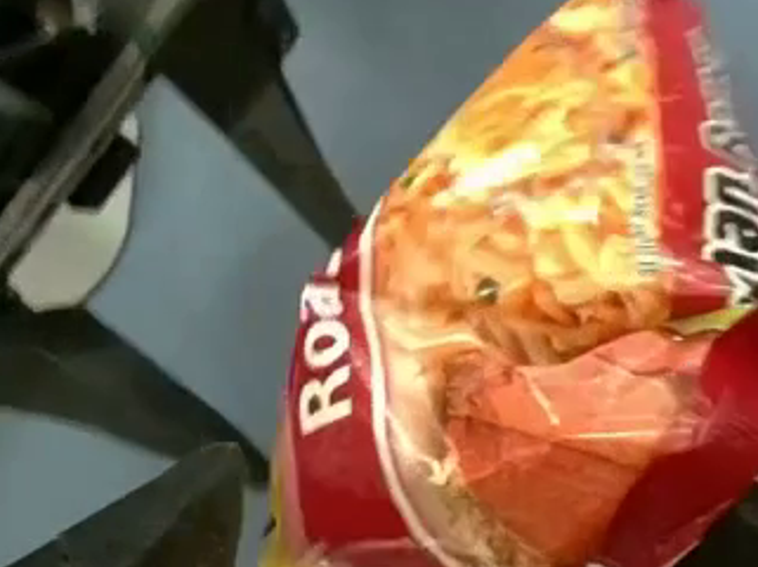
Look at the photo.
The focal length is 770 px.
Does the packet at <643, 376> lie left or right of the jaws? From what I can see, right.
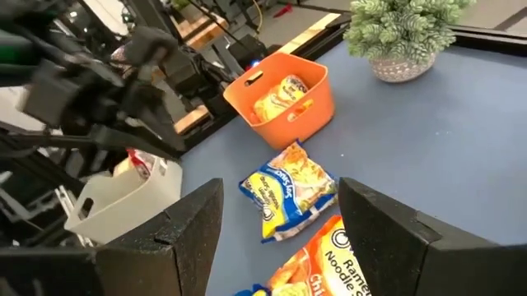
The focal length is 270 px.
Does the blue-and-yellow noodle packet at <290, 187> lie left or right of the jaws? From what I can see, right.
